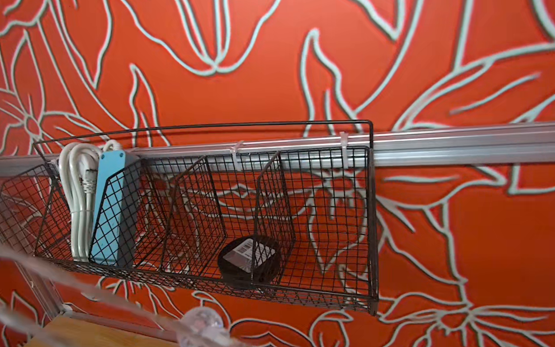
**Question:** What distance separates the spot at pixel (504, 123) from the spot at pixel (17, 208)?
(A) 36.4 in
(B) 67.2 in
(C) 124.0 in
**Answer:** A

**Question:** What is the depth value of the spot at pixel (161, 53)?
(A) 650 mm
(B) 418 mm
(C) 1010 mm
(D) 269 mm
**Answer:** B

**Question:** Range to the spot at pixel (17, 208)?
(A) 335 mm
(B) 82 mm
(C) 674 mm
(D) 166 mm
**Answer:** C

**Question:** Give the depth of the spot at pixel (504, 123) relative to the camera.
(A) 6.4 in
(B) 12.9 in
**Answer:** B

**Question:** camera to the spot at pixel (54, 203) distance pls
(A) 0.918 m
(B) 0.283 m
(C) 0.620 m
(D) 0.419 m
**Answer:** C

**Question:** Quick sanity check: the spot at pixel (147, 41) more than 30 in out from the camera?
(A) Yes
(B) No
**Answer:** B

